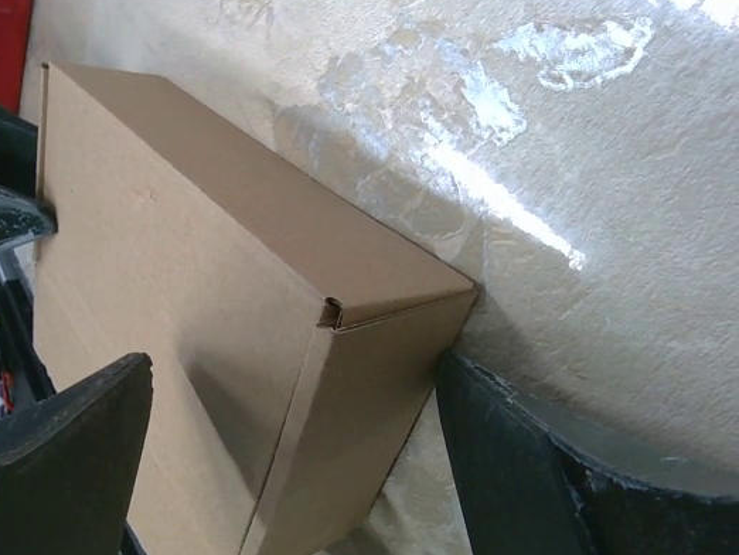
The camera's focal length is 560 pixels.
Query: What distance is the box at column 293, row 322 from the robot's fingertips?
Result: 1.3 in
